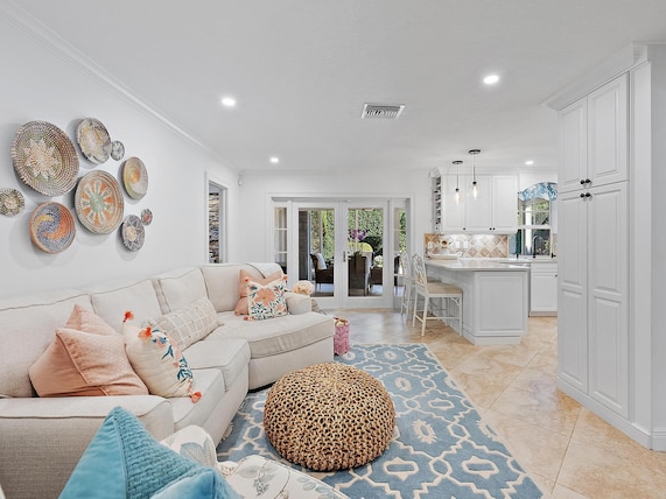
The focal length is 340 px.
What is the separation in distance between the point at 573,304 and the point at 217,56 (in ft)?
9.93

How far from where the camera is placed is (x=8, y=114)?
177cm

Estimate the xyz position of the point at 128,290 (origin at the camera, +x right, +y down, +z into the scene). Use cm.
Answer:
(-134, 27, 230)

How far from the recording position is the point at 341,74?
239 cm

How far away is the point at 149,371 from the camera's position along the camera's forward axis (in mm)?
1632

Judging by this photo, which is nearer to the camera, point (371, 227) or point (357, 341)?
point (357, 341)

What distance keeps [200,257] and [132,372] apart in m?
2.63

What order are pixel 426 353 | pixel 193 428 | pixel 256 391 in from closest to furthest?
pixel 193 428 → pixel 256 391 → pixel 426 353

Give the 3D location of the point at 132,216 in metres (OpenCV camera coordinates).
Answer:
(-1.58, -0.26, 2.77)

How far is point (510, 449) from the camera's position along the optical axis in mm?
1975

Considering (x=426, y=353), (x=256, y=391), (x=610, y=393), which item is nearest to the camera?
(x=610, y=393)

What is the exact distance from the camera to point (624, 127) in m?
2.09

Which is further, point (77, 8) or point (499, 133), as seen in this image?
point (499, 133)

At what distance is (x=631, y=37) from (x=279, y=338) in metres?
3.03

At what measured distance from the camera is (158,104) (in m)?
2.93

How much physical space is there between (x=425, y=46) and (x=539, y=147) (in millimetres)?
3051

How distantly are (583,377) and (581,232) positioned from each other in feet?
3.43

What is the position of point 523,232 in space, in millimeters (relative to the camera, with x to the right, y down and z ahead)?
(3202, -285, 5714)

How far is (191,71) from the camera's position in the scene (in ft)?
7.78

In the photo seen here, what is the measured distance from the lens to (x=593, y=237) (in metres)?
2.33

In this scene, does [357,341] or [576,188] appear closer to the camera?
[576,188]

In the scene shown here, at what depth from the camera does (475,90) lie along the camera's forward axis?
2.64 m

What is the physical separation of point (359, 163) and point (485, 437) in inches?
156
